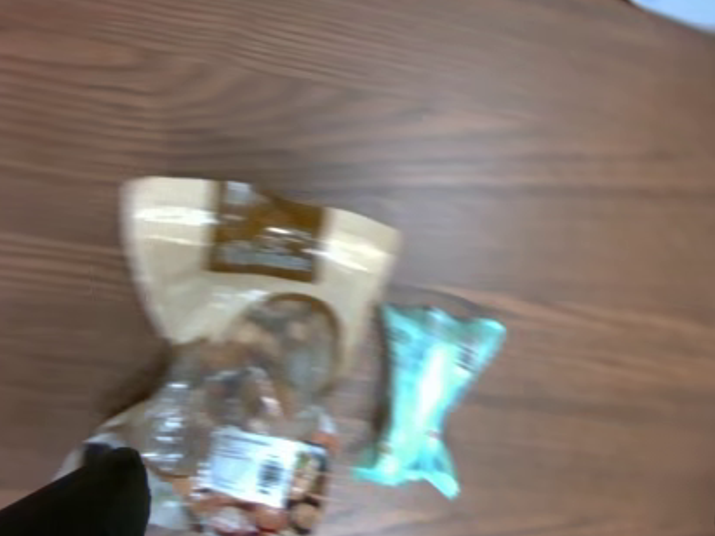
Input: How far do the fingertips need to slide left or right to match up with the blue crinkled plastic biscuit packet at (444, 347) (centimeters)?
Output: It comes to 1.2 centimeters right.
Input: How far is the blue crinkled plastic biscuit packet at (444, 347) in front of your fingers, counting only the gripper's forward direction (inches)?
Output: Roughly 9.3 inches.
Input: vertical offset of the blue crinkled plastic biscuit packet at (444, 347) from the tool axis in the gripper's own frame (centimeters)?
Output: Go 12.5 centimeters down.
